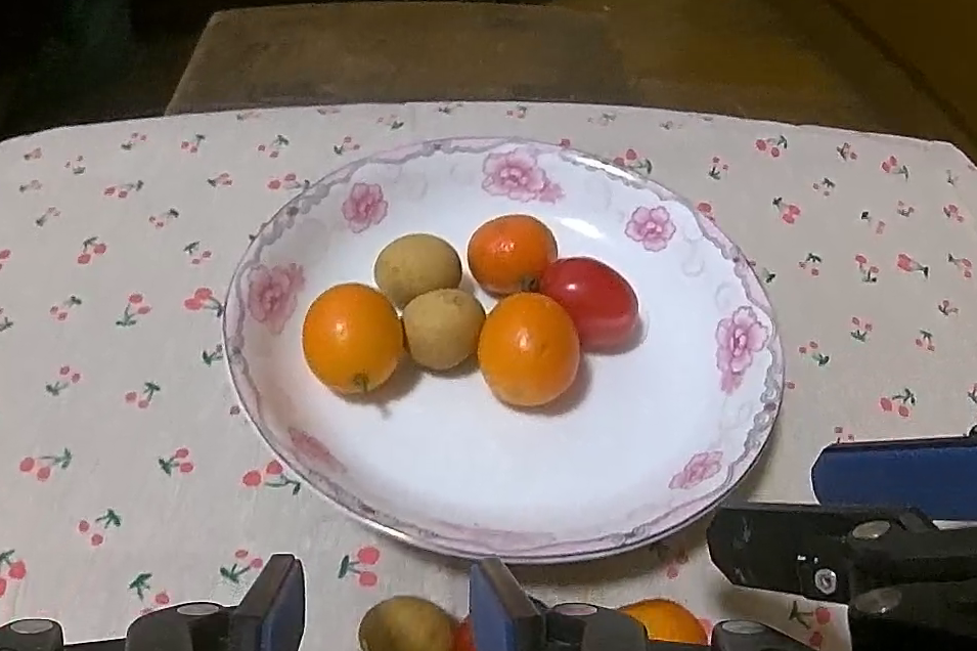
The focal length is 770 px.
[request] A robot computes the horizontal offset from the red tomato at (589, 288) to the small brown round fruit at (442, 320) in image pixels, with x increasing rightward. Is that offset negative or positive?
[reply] negative
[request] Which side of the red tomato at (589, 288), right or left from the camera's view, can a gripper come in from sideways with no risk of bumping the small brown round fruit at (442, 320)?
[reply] right
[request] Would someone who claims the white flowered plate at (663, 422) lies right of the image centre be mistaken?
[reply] no
